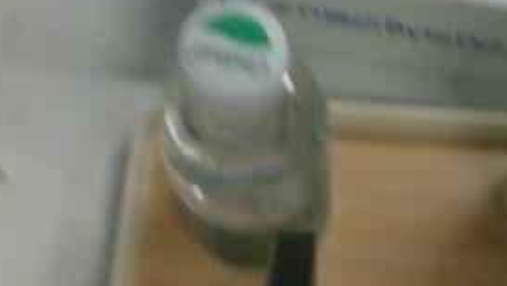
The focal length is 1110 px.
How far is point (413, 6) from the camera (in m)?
0.457
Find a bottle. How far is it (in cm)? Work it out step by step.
Location: (246, 135)
Opposite edges: (163, 132), (327, 132)
Span in the image = 327 - 163 = 164 px
Actual span ≈ 5.2 cm
Distance from the camera = focal length × actual span / span in the image = 1110 × 5.2 / 164 = 35.2 cm
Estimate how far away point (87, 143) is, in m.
0.503
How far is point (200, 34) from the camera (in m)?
0.322
